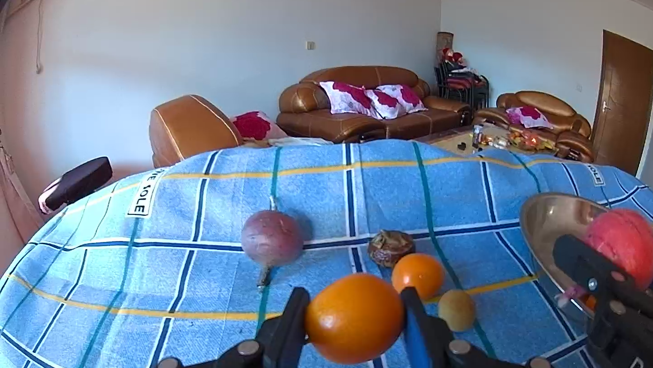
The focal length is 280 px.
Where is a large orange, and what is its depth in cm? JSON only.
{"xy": [355, 319], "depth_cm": 9.3}
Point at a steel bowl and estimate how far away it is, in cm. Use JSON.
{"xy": [549, 216], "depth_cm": 26.6}
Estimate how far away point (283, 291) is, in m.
0.21
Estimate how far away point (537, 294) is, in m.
0.20
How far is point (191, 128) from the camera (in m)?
0.96
